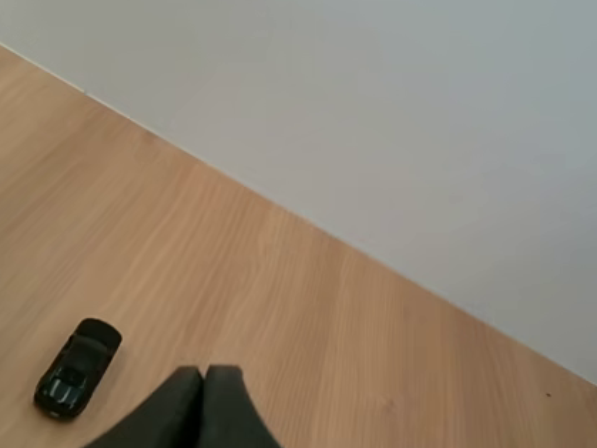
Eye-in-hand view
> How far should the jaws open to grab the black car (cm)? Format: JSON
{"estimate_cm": 2.7}
